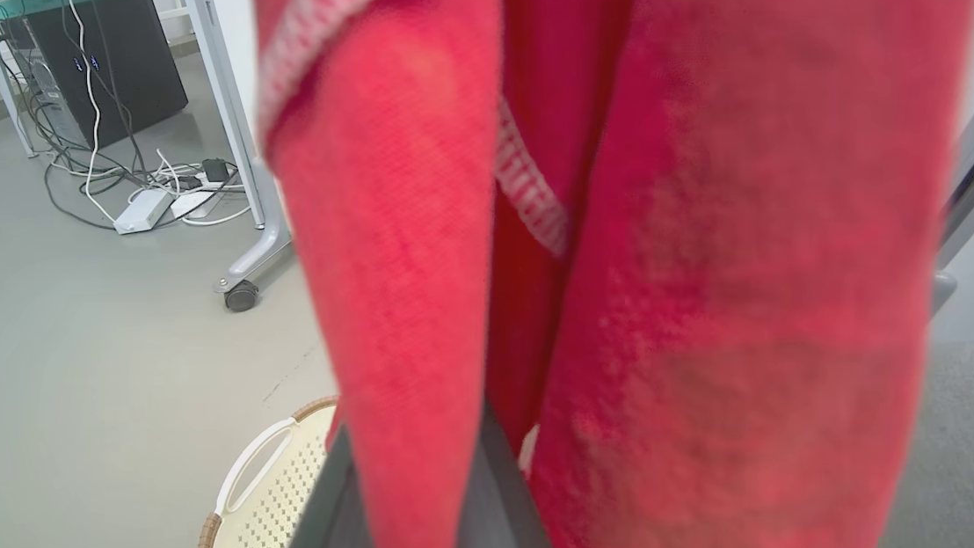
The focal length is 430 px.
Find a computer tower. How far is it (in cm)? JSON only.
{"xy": [39, 33], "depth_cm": 128.7}
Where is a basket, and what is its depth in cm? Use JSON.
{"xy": [250, 524], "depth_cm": 43.6}
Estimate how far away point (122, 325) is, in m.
0.82
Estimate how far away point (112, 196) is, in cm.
125.1
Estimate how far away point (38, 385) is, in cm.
71.3
